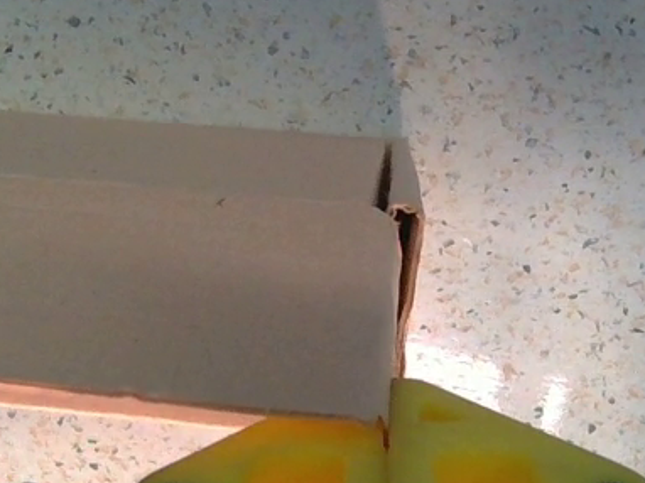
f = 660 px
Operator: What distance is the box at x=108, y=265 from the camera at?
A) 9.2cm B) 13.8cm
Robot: A) 9.2cm
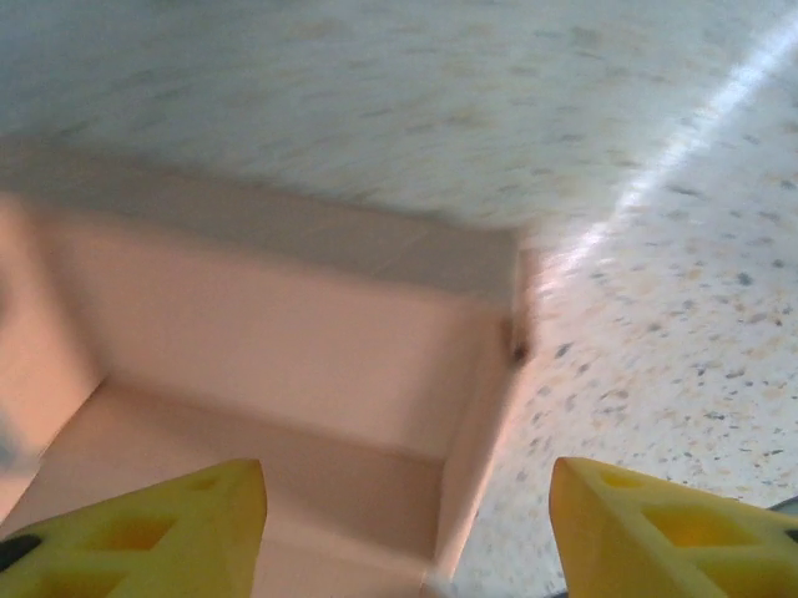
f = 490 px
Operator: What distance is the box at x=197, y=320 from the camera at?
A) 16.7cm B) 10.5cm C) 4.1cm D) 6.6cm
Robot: A) 16.7cm
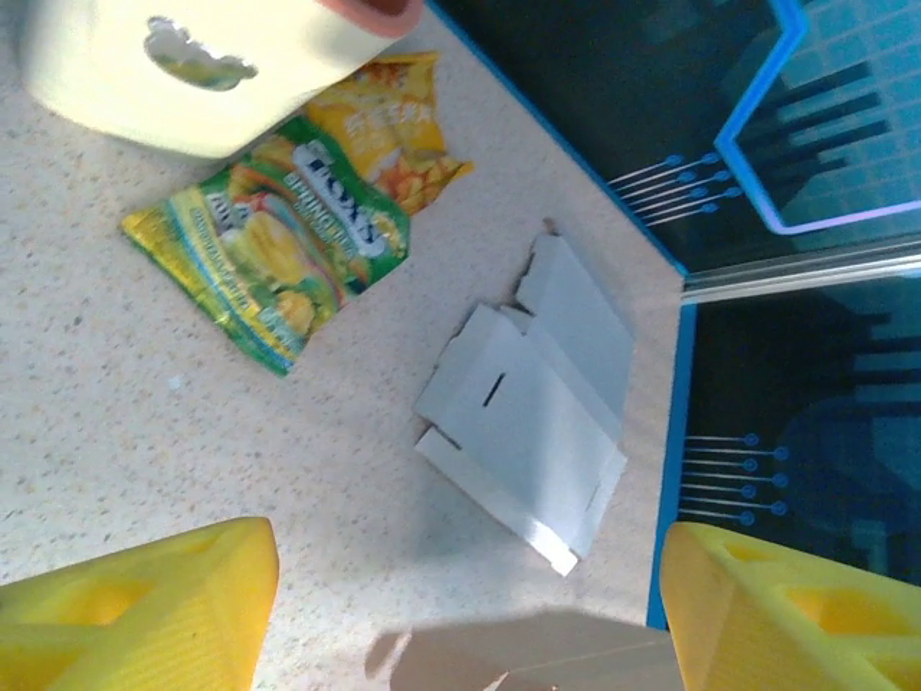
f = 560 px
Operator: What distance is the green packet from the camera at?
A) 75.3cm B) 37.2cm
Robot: B) 37.2cm
